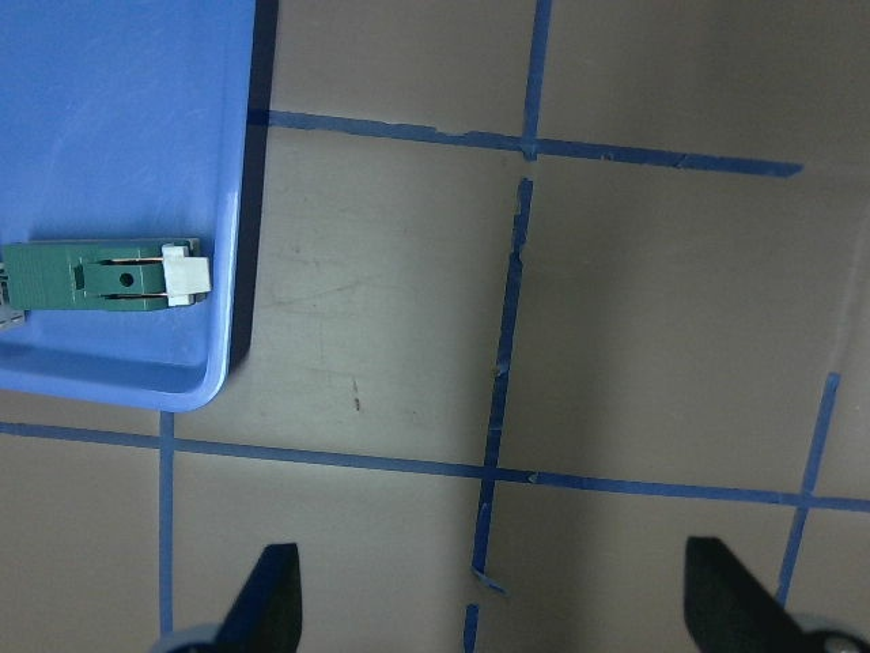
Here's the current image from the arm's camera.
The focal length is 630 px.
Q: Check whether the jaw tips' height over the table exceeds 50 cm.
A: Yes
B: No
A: B
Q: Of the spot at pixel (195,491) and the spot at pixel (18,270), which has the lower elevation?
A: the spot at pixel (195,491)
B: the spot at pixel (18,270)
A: A
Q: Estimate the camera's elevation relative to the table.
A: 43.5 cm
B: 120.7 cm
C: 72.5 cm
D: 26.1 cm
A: A
